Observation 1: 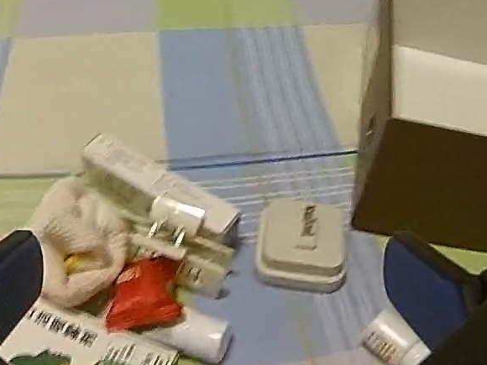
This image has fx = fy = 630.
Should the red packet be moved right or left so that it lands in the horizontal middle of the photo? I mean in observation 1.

right

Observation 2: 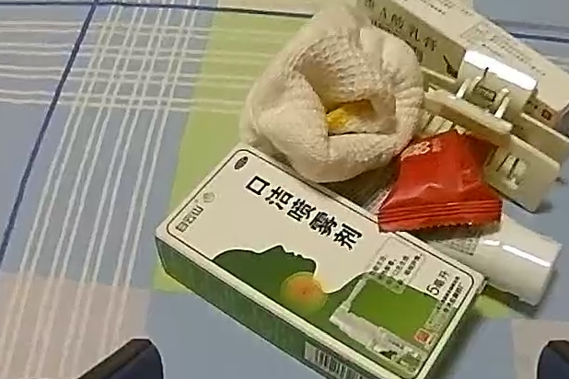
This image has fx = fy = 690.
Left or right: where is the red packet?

right

